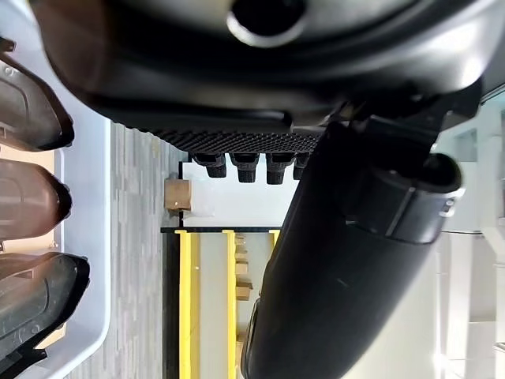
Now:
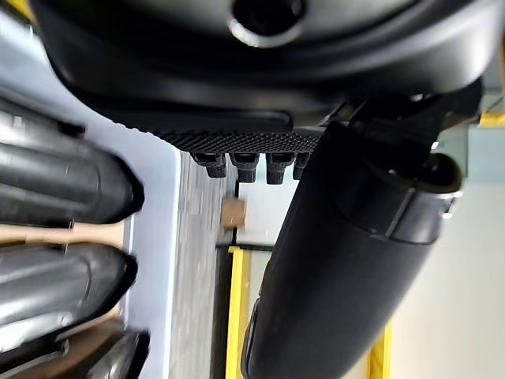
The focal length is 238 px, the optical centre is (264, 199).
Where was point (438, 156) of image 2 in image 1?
on the gripper
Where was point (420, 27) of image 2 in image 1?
on the gripper
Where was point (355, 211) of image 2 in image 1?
on the gripper
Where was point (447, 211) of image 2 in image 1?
on the gripper
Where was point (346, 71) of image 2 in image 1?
on the gripper
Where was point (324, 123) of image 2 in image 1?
on the gripper
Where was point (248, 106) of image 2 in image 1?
on the gripper
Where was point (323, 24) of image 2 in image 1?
on the gripper
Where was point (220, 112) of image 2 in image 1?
on the gripper
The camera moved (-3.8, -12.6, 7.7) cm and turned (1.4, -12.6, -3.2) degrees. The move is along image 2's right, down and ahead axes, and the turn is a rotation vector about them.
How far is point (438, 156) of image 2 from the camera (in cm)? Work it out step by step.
Match in image 1: it moves with the camera, so can't triangulate
Depth ≈ 5.2 cm
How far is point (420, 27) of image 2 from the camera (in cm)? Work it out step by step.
Match in image 1: it moves with the camera, so can't triangulate
Depth ≈ 3.6 cm
